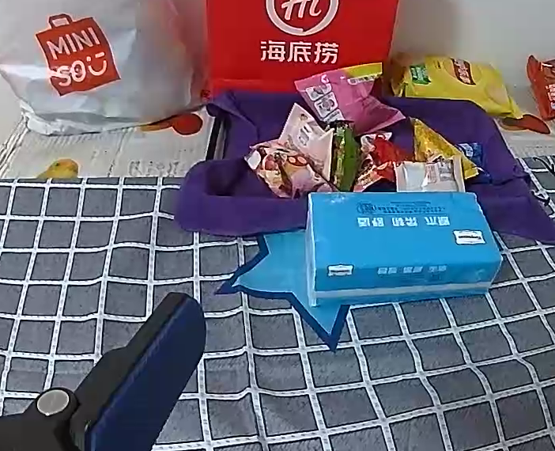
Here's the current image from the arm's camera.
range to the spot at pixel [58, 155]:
55 cm.
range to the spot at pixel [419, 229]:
39 cm.
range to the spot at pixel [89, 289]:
41 cm.
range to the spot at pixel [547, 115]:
63 cm.
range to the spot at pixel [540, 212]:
44 cm.
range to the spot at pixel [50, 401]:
8 cm.
